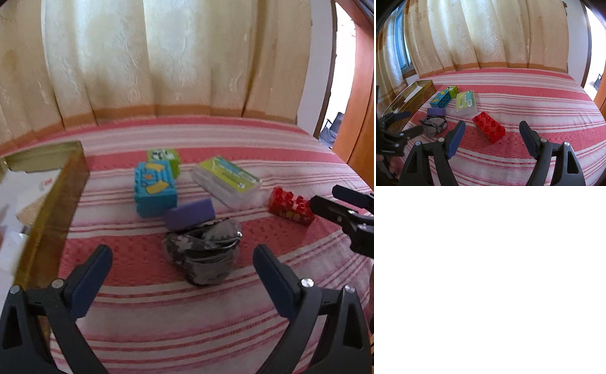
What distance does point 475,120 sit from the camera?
16.9cm

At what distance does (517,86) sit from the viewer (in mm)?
286

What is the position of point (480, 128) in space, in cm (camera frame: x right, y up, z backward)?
(-2.0, -5.5, -15.5)

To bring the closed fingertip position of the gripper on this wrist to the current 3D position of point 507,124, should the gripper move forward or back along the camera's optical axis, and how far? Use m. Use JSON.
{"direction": "forward", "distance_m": 0.045}

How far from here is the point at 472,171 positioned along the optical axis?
4.07 inches

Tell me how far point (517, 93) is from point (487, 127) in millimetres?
148

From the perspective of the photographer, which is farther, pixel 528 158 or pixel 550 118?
pixel 550 118

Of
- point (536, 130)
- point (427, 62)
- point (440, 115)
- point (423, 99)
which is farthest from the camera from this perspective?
point (427, 62)

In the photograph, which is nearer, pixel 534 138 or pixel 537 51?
pixel 534 138

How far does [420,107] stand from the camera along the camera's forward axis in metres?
0.248

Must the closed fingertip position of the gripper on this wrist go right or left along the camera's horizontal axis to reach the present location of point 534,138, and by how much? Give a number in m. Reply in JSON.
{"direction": "right", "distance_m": 0.041}

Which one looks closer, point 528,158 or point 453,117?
point 528,158

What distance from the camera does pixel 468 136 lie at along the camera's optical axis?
0.160 metres

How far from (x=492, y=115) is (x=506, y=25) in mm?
397

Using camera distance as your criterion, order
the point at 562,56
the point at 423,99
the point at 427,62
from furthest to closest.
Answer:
the point at 427,62, the point at 562,56, the point at 423,99

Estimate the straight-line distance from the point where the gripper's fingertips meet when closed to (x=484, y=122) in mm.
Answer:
38

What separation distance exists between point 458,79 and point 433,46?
0.310 m

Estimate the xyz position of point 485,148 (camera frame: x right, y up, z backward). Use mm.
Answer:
(-11, -89, -138)

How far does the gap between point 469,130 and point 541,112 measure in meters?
0.170

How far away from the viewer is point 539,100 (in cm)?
22.3

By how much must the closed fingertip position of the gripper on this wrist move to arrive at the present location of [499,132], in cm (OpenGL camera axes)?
(1.1, -2.3, -1.4)

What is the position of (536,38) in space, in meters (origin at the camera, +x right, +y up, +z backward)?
(0.204, 0.277, -0.298)

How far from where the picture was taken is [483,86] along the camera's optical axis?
1.004 feet

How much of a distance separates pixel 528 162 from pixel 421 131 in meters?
0.194

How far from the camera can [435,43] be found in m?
0.361

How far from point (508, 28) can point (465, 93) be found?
0.357 metres

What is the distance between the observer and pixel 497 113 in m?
0.202
